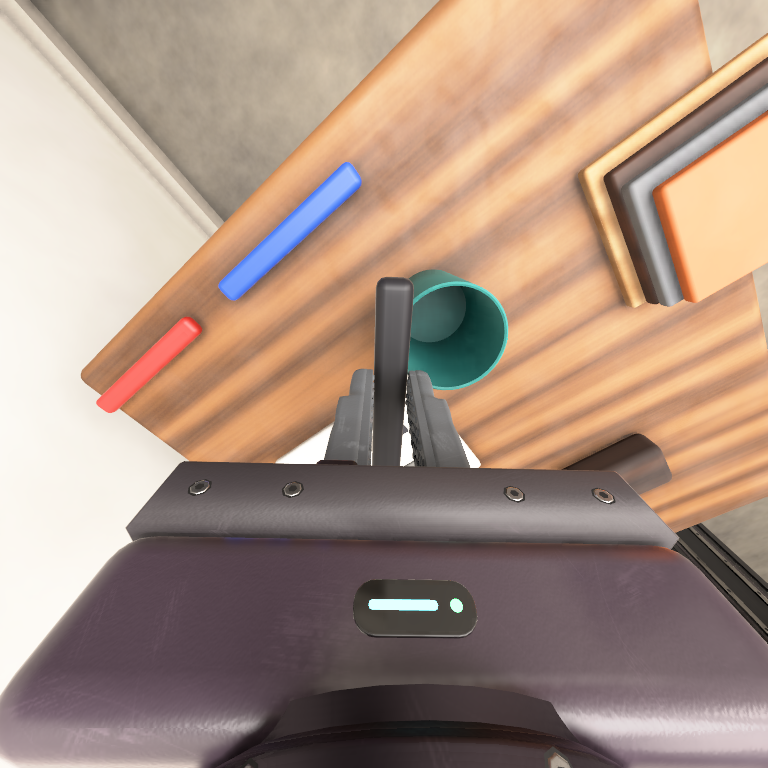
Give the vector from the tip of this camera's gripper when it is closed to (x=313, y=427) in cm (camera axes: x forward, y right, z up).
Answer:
(15.6, -7.7, -4.4)

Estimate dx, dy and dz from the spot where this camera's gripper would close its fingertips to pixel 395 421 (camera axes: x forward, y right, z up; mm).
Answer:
(8, 3, -20)

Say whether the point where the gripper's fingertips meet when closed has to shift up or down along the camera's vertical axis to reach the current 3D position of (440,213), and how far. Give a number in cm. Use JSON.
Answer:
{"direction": "up", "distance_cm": 13.1}

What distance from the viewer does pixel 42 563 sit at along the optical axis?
28.5 centimetres

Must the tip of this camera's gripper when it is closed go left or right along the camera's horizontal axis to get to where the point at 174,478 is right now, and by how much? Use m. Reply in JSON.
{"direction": "left", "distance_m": 0.052}

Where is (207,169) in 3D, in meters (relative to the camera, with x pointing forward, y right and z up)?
(0.904, -0.523, 0.635)

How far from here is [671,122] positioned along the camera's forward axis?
0.201 m

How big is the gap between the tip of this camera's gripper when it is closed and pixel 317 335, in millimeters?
136

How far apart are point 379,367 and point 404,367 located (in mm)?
13

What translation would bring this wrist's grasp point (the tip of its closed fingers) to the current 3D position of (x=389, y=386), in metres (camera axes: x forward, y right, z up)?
(-0.002, 0.000, 0.000)

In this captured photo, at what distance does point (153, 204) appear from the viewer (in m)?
0.767

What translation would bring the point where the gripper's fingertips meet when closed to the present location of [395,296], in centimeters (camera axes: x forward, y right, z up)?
(-2.4, 0.2, 4.1)

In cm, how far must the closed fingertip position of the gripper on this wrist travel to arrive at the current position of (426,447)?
6.4

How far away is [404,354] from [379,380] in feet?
0.064

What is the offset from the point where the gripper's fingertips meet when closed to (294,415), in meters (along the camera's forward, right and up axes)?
(0.149, -0.095, -0.031)

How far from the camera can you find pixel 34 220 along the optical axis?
0.474 metres

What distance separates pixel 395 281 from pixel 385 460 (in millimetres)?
104

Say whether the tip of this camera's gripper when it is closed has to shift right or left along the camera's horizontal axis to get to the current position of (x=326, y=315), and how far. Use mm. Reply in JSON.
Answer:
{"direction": "left", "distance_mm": 54}

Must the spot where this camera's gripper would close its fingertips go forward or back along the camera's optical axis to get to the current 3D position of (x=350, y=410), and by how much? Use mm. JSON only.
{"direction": "back", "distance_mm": 42}

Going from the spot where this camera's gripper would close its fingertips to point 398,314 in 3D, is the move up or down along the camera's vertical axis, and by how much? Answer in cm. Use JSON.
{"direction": "up", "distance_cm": 3.4}
